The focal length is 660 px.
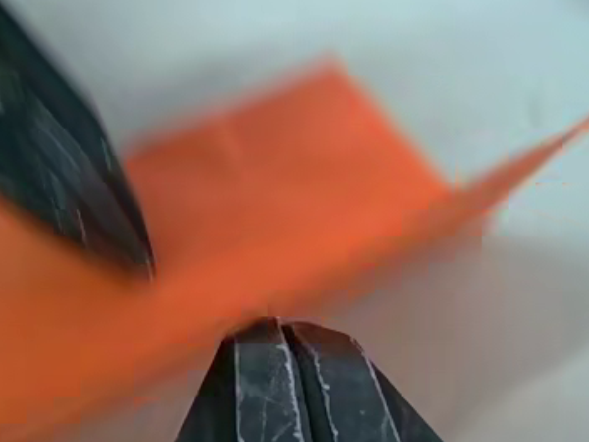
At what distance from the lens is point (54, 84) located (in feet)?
0.485

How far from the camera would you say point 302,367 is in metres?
0.077

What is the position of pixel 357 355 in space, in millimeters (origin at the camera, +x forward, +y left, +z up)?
(79, -7, -16)

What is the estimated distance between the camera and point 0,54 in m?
0.141

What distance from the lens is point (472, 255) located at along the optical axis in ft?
0.562

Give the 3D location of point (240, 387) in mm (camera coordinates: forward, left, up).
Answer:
(71, 6, -18)

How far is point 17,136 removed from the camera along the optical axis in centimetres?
13.5

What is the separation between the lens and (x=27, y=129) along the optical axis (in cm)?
13.7

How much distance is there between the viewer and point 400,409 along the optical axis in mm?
71

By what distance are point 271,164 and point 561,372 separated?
0.091 metres

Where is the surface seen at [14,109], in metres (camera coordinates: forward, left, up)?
(0.138, 0.061, 0.024)

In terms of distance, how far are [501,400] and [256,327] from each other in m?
0.082

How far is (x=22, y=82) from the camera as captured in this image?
0.142 metres

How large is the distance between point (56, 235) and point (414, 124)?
4.39 inches

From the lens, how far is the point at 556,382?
15.0 centimetres
